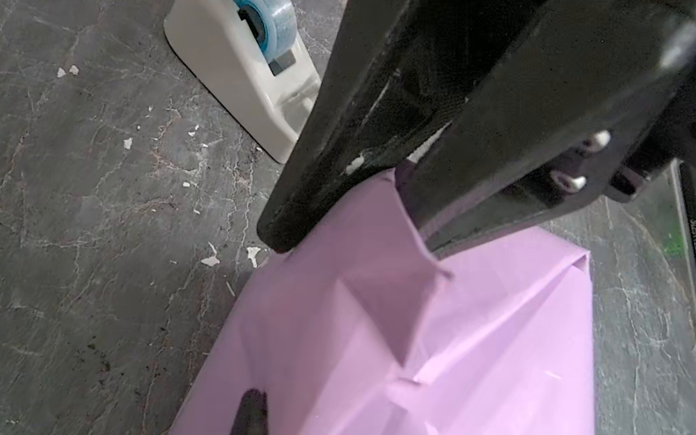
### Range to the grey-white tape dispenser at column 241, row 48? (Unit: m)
Around 0.251 m.

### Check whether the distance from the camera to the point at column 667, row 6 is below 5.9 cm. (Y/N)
N.

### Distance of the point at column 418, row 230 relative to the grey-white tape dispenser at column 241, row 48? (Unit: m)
Around 0.195 m.

